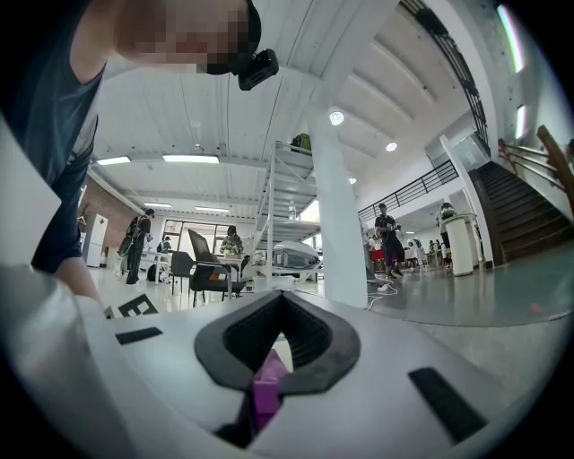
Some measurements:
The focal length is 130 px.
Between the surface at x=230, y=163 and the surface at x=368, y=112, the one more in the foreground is the surface at x=230, y=163.
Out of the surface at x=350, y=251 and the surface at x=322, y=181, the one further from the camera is the surface at x=322, y=181.
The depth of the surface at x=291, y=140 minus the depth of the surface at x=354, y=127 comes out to -2.18 metres.
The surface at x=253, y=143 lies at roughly 2.36 metres from the camera.
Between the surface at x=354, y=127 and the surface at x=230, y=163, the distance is 5.16 metres.
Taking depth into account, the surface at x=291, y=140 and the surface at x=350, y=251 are 2.30 metres apart.
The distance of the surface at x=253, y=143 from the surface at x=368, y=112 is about 4.91 metres.
